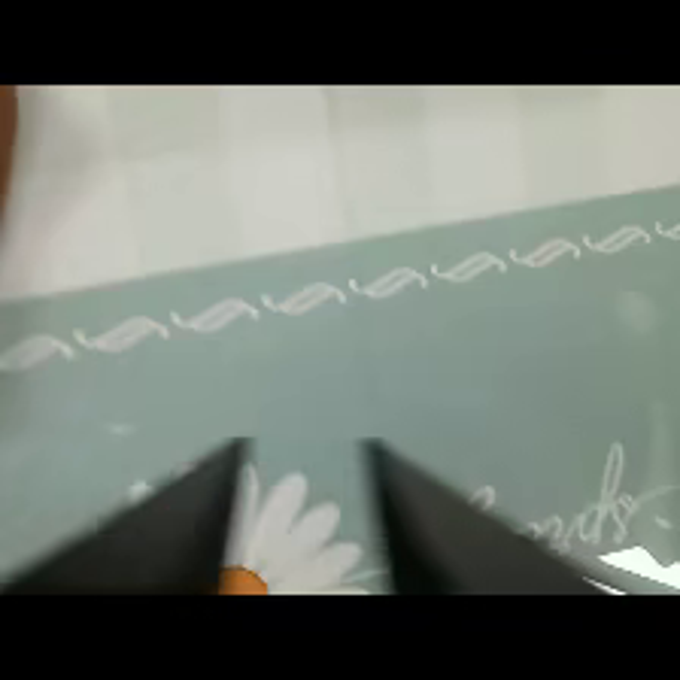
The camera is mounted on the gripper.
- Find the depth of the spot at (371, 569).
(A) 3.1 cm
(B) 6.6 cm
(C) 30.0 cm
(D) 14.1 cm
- (C)
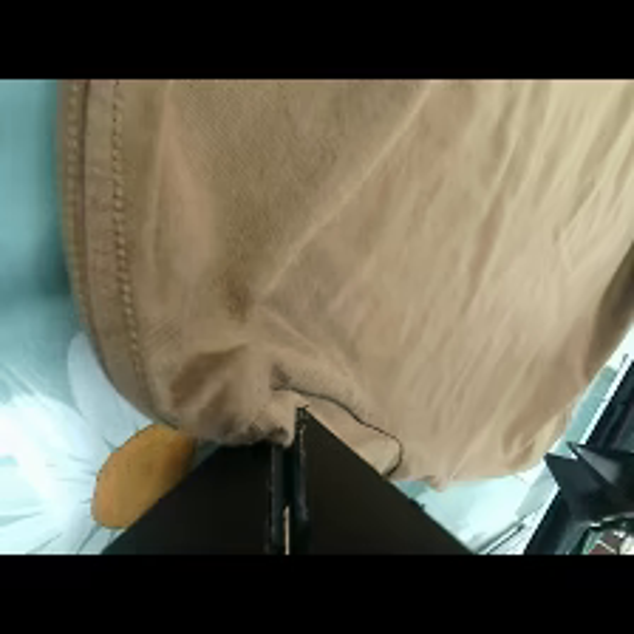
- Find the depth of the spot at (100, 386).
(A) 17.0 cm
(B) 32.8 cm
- (A)
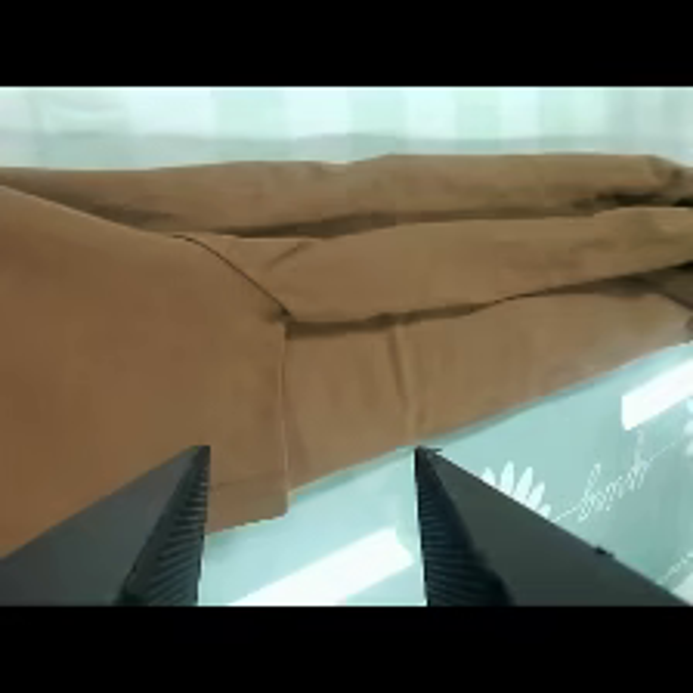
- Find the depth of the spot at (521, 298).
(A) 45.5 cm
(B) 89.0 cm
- (A)
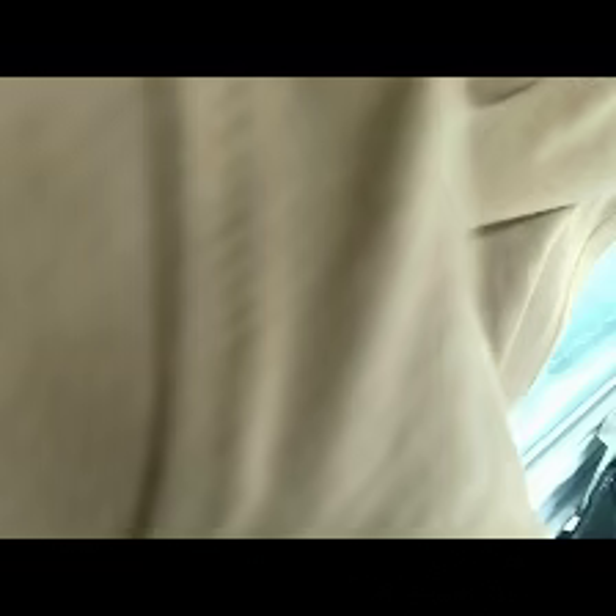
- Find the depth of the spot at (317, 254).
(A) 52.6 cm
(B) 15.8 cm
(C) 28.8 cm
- (B)
